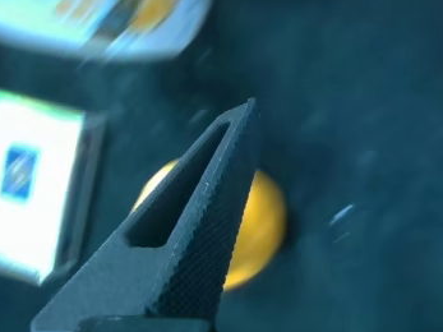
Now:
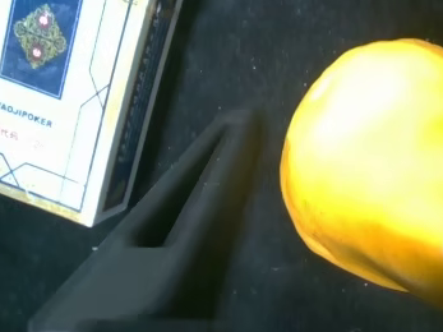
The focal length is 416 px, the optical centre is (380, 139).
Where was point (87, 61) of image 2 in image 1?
[46, 181]
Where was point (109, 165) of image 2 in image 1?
[60, 237]
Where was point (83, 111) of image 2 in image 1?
[45, 208]
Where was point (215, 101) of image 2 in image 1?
[121, 195]
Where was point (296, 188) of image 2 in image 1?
hidden
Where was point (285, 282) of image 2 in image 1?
hidden
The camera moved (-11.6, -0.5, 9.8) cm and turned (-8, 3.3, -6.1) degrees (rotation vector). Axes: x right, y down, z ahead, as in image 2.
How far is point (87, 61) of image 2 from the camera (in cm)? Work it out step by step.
Match in image 1: (46, 181)
Lens distortion: too large to triangulate
Depth: about 13.0 cm
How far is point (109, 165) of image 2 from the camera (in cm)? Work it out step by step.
Match in image 1: (60, 237)
Lens distortion: too large to triangulate
Depth: about 13.6 cm
